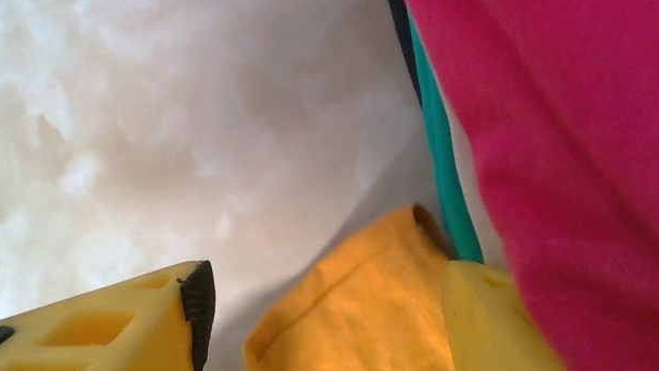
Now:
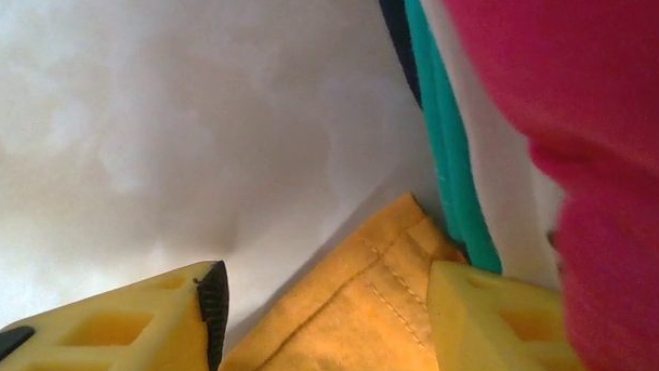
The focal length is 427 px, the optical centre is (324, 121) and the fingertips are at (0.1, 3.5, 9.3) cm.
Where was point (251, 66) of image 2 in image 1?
[306, 87]
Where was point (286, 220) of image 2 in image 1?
[322, 202]
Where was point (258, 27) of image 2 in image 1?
[313, 61]
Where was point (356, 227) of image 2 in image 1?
[372, 218]
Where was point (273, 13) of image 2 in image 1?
[325, 52]
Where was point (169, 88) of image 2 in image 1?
[247, 101]
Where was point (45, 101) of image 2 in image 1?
[159, 105]
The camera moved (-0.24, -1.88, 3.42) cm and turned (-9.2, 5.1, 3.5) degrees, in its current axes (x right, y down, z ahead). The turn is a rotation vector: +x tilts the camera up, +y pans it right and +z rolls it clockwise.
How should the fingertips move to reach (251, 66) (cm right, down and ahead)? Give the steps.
Same point in image 1: (306, 87)
Lens distortion: small
With the camera's turn undone = (306, 87) rotated by (9.2, -5.1, -3.5) degrees = (262, 18)
Parallax in y = 18 - 66 = -48 px
Pixels from centre = 18 - 121 = -103 px
Depth = (focal length * move down - pixels from centre * move ahead) / parallax = (427 * (-1.88) - (-103) * 3.42) / (-48) = (-802.76 - (-352.26)) / (-48) = -450.5 / (-48) = 9.4 cm
Right of the camera = (x - centre x) * depth / focal length = (251 - 324) * 9.4 / 427 = -1.6 cm
Down from the camera = (y - centre y) * depth / focal length = (66 - 121) * 9.4 / 427 = -1.2 cm
From the fingertips = (right, down, depth) - fingertips = (-1.6, -1.2, 9.4) - (0.1, 3.5, 9.3) = (-1.7, -4.7, 0.1) cm
If I closed now, would that point be between the fingertips? no
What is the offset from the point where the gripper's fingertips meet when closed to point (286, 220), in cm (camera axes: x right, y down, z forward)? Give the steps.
Same point in image 1: (322, 202)
Lens distortion: small
With the camera's turn undone = (322, 202) rotated by (9.2, -5.1, -3.5) degrees = (287, 134)
Parallax in y = 134 - 220 = -86 px
Pixels from centre = 134 - 121 = 13 px
Depth = (focal length * move down - pixels from centre * move ahead) / parallax = (427 * (-1.88) - 13 * 3.42) / (-86) = (-802.76 - 44.46) / (-86) = -847.22 / (-86) = 9.9 cm
Right of the camera = (x - centre x) * depth / focal length = (286 - 324) * 9.9 / 427 = -0.9 cm
Down from the camera = (y - centre y) * depth / focal length = (220 - 121) * 9.9 / 427 = 2.3 cm
From the fingertips = (right, down, depth) - fingertips = (-0.9, 2.3, 9.9) - (0.1, 3.5, 9.3) = (-1.0, -1.2, 0.6) cm
If I closed now, would that point be between the fingertips? maybe
